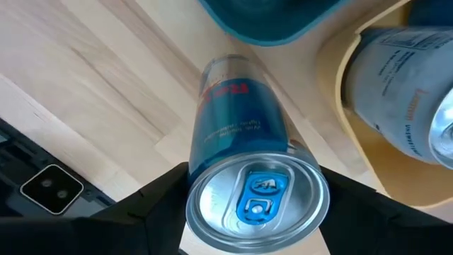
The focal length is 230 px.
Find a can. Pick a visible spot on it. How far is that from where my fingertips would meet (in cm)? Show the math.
Where the fingertips would meet: at (249, 167), depth ≈ 10.9 cm
Can: at (258, 199), depth ≈ 8.0 cm
Ahead = object depth - fingertip depth = 8.0 - 10.9 = -2.9 cm
Right of the fingertips ≈ 0.1 cm
Down from the fingertips ≈ 0.6 cm
Total distance = sqrt(ahead^2 + right^2 + down^2) = sqrt((-2.9)^2 + 0.1^2 + 0.6^2) = 3.0 cm
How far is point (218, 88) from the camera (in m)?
0.115
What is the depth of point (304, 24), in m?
0.122
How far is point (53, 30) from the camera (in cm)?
19.6
